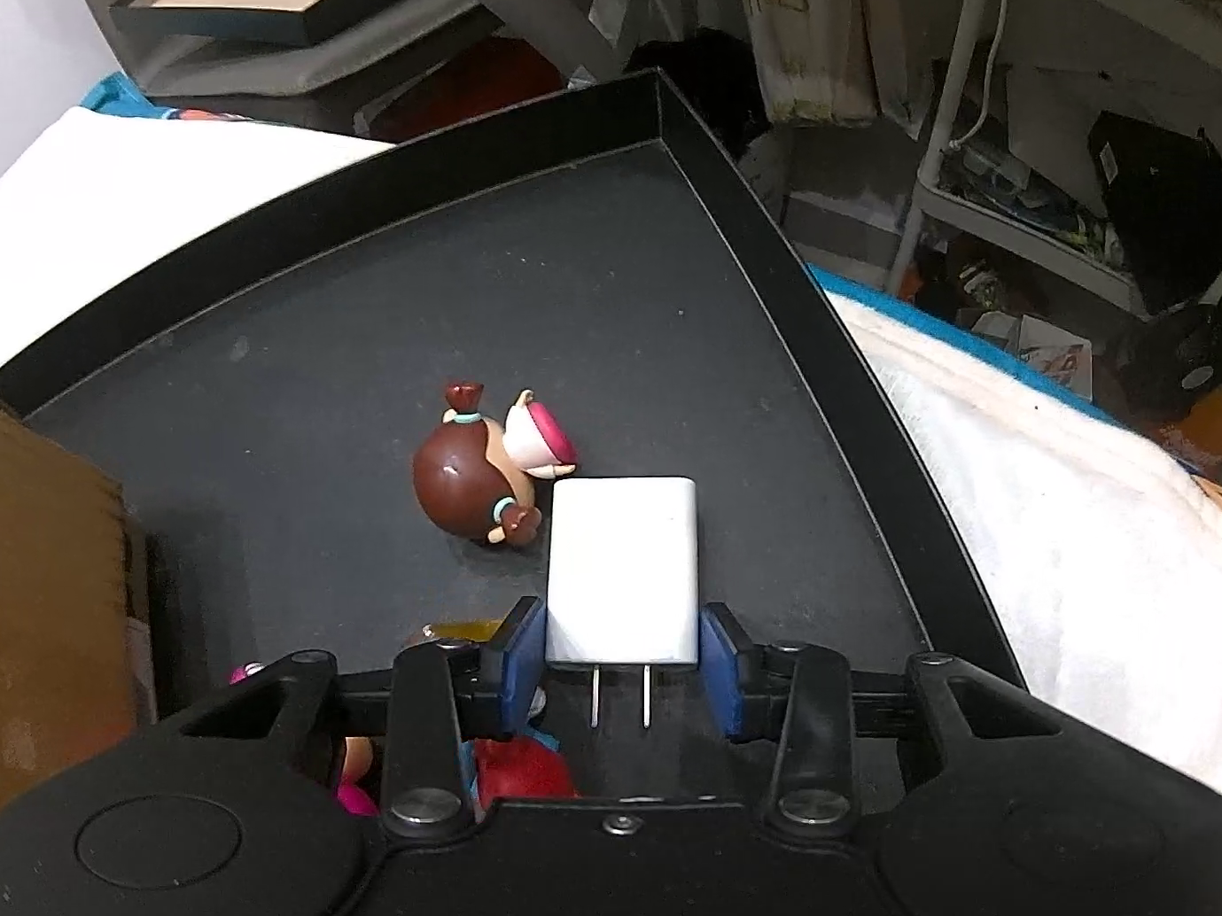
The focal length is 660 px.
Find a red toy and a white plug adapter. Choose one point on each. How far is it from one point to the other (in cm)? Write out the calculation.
Red toy: pixel (518, 767), depth ≈ 12.1 cm
White plug adapter: pixel (622, 566), depth ≈ 13.5 cm
Offset across the image ≈ 4.5 cm
Depth offset = 13.5 - 12.1 = 1.4 cm
Total distance = sqrt(offset across the image^2 + depth offset^2) = sqrt(4.5^2 + 1.4^2) = 4.7 cm
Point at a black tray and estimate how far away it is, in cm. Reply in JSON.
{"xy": [389, 334], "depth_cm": 21.5}
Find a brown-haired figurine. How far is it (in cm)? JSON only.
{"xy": [478, 484], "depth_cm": 16.0}
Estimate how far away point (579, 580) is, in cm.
13.5
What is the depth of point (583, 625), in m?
0.130
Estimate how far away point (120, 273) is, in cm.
27.0
